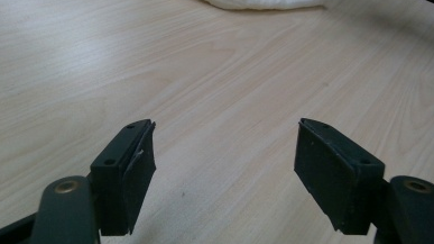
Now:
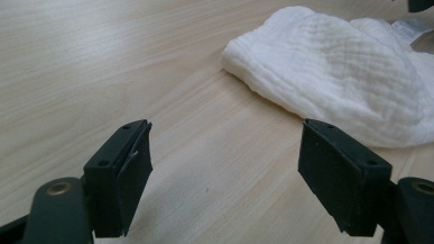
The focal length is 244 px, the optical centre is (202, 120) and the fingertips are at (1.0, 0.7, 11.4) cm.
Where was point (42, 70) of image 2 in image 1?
[21, 87]
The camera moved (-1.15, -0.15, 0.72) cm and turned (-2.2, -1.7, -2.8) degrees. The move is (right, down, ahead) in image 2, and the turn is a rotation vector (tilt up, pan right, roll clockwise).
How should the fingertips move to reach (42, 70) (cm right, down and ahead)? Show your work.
In image 1: (21, 87)
Lens distortion: small
With the camera's turn undone = (21, 87) rotated by (2.2, 1.7, 2.8) degrees = (33, 70)
Disparity in x = 33 - 42 = -9 px, too small to triangulate
Depth by eye ~ 17.1 cm
Right of the camera = (x - centre x) * depth / focal length = (42 - 202) * 17.1 / 244 = -11.2 cm
Down from the camera = (y - centre y) * depth / focal length = (70 - 120) * 17.1 / 244 = -3.5 cm
Offset = (right, down, depth) - fingertips = (-11.2, -3.5, 17.1) - (1.0, 0.7, 11.4) = (-12.2, -4.2, 5.7) cm
Between the fingers? no
